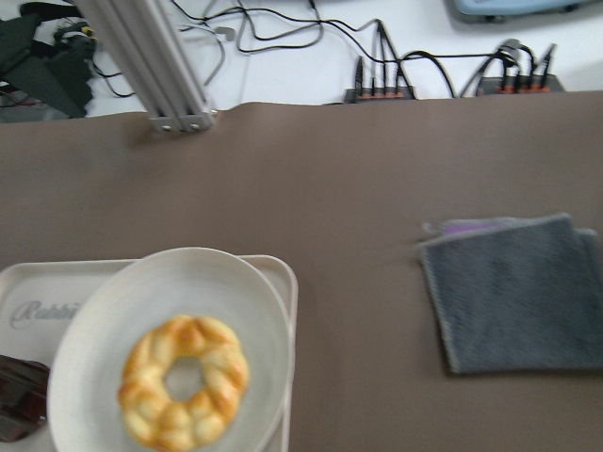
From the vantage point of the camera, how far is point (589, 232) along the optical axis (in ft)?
1.19

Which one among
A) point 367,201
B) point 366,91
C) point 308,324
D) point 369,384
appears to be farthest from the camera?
point 366,91

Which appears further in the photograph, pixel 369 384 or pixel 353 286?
pixel 353 286

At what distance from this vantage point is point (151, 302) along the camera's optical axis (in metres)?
0.38

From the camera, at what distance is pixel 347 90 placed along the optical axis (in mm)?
628

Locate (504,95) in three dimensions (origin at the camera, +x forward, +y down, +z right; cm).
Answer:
(45.1, -13.4, 20.9)

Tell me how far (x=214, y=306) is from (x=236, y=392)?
0.272 feet

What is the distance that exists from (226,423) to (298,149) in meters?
0.27

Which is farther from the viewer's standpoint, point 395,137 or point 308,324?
point 395,137

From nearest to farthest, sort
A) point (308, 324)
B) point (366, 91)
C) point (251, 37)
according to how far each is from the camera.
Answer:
point (308, 324), point (366, 91), point (251, 37)

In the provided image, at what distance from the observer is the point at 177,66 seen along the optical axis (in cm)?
39.6

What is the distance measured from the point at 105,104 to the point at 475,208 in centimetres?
56.6

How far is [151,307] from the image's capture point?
38.1 centimetres

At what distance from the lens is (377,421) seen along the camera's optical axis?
324 millimetres

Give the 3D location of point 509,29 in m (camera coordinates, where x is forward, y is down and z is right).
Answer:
(0.628, -0.282, 0.299)

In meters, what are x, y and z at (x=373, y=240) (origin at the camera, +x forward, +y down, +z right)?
(0.396, 0.015, 0.065)

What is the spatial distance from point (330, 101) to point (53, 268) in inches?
16.30

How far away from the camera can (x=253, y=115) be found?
1.607ft

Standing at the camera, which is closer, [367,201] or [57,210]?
[367,201]

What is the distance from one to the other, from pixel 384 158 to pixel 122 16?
26.6 centimetres

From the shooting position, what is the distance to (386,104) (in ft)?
1.54

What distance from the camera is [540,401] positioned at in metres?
0.31

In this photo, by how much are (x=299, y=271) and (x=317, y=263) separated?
0.71 inches
